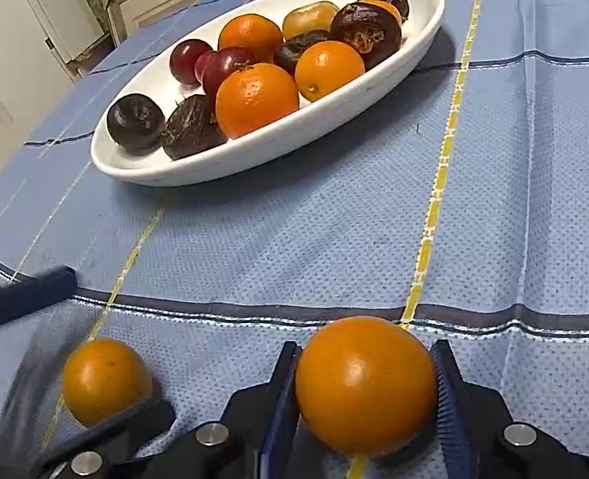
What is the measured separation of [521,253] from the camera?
0.438ft

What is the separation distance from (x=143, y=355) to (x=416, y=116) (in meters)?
0.17

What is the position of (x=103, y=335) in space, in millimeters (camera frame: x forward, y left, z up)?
(201, 99, -47)

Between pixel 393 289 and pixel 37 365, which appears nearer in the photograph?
pixel 393 289

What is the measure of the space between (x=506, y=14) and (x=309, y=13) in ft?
0.46

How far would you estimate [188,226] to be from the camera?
0.23 m

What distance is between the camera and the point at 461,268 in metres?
0.14

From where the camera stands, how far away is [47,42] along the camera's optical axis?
1226 millimetres

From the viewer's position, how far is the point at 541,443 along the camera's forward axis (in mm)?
65

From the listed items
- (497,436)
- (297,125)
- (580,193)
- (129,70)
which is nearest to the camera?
(497,436)

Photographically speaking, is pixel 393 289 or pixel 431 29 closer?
pixel 393 289

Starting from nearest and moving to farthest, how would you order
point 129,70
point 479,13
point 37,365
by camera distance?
point 37,365
point 479,13
point 129,70

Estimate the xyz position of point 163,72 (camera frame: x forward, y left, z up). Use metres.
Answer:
(0.347, 0.120, 0.145)

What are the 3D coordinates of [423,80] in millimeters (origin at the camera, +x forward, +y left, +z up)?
(226, -71, 92)

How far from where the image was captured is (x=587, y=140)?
0.15 m

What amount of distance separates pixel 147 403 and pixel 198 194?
0.13 meters

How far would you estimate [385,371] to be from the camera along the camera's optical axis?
0.10 m

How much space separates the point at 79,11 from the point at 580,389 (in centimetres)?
174.8

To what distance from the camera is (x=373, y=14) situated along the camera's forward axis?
0.695 feet

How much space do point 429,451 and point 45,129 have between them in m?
0.63

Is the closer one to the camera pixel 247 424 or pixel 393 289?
pixel 247 424

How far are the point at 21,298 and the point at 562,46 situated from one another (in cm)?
31.9

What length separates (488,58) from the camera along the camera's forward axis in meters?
0.22
